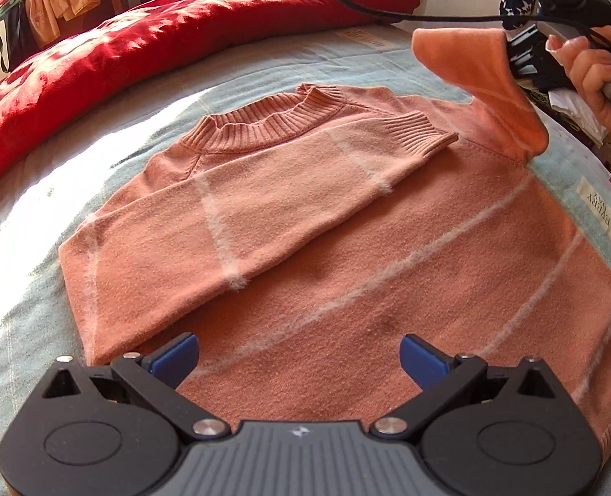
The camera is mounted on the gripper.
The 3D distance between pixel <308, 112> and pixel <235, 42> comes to 31.8 cm.
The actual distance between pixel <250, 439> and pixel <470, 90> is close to 36.7 cm.
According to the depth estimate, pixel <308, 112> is 33.5 cm from the camera.
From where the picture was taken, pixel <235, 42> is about 49.1 cm away.
